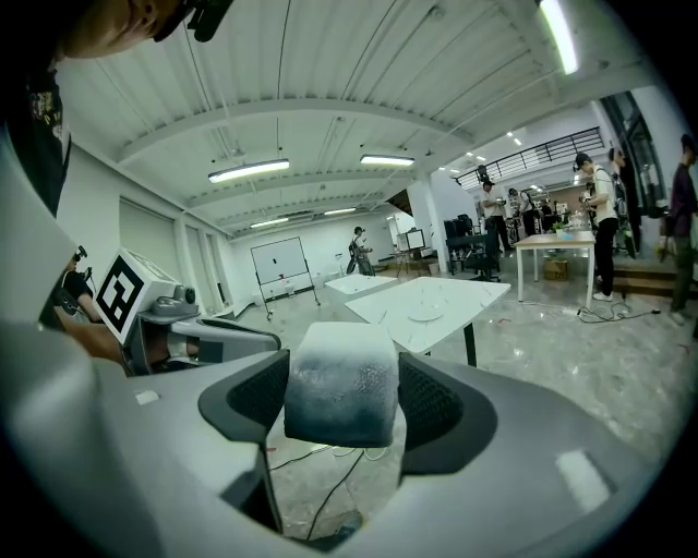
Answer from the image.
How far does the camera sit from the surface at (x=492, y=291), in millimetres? 658 mm from the camera.
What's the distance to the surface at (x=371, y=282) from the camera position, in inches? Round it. The camera is 93 in from the surface at (x=371, y=282).
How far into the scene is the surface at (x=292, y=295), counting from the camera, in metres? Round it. Depth: 5.77 m.
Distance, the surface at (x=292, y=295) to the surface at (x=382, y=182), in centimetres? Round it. About 482 cm apart.
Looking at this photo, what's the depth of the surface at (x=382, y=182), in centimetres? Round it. 451 cm.
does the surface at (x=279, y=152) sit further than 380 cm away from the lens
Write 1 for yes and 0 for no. 0
